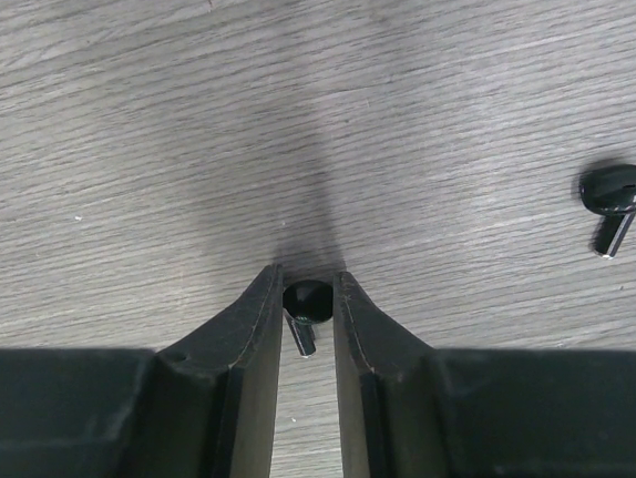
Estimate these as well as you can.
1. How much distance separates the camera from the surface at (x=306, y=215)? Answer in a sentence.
It's roughly 14cm from the lens.
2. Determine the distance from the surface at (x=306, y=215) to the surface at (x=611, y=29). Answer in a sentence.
My estimate is 10cm.
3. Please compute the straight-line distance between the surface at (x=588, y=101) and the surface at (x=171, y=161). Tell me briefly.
Straight line: 13cm.
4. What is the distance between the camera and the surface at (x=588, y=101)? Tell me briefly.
About 13cm from the camera.
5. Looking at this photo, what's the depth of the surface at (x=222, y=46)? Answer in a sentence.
It's about 12cm away.
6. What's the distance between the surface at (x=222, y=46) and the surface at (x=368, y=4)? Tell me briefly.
~4cm
